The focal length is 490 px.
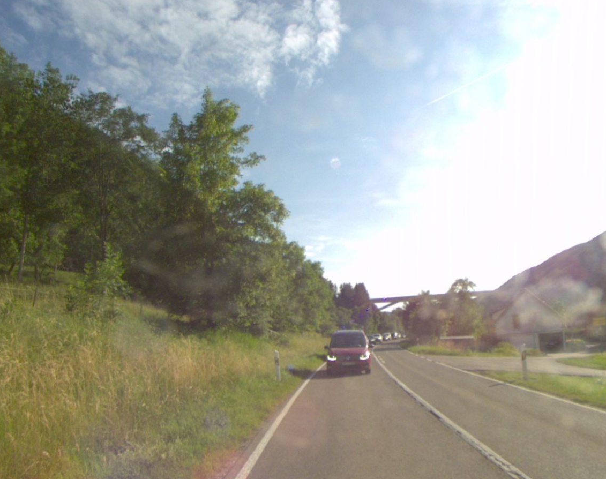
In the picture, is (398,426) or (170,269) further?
(170,269)

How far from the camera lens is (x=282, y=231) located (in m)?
28.8

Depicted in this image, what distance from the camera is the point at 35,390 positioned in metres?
7.67

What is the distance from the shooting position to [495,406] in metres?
9.87

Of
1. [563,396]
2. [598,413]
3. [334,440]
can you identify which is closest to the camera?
[334,440]

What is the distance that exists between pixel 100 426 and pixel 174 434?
4.30ft

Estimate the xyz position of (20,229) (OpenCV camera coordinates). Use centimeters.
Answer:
(-2584, -62, 4741)

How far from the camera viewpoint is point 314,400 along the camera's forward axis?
1211cm

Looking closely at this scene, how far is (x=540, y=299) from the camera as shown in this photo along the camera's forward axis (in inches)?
2473

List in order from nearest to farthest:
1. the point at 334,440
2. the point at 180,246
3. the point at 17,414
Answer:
1. the point at 17,414
2. the point at 334,440
3. the point at 180,246

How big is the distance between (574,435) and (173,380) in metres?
8.24

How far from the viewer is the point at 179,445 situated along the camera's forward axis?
6841mm

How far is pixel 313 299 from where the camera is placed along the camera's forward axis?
55.8m

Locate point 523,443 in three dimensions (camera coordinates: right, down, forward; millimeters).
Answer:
(3194, 2903, 6456)

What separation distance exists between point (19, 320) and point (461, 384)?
1218 centimetres

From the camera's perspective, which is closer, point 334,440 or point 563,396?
point 334,440

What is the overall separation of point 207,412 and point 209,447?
259cm

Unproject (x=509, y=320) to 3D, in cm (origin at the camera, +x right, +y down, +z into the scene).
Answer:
(2835, 1087, 6449)

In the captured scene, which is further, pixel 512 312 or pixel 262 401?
pixel 512 312

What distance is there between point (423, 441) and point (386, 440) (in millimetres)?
569

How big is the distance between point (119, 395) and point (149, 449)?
132 inches

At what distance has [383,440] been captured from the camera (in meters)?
7.15

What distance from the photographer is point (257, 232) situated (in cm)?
2553
